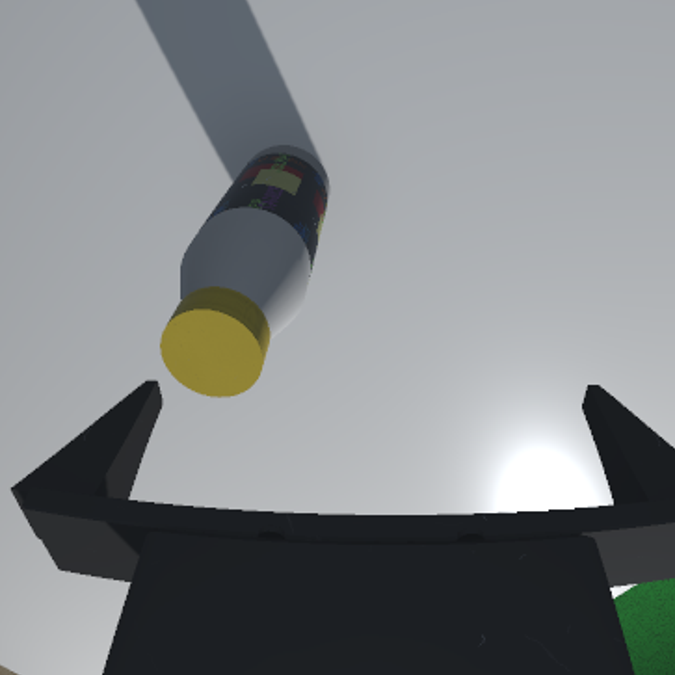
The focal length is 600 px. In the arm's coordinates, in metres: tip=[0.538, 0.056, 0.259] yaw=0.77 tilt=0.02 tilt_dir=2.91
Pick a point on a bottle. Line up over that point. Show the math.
Bottle: pixel (246, 272)
Going straight down, the gripper lands at: (378, 186)
Gap right in the image ~ -0.039 m
Gap up in the image ~ 0.013 m, ignoring height (the point only appears below the landing spot because of the viewpoint)
Image right, in the arm's axes = (cos(yaw), sin(yaw)) = (cos(0.77), sin(0.77)) = (0.718, 0.696)
Image up, in the arm's axes = (-sin(yaw), cos(yaw)) = (-0.696, 0.718)
Move = gap right * image right + gap up * image up = -0.039 * (0.718, 0.696) + 0.013 * (-0.696, 0.718) = (-0.037, -0.018) m
New position = tip + move = (0.538, 0.056) + (-0.037, -0.018) = (0.501, 0.038) m
Length of the move = sqrt((-0.037)**2 + (-0.018)**2) = 0.041 m
Lined up before the move (within 0.02 m)? 0.041 >= 0.02, so no
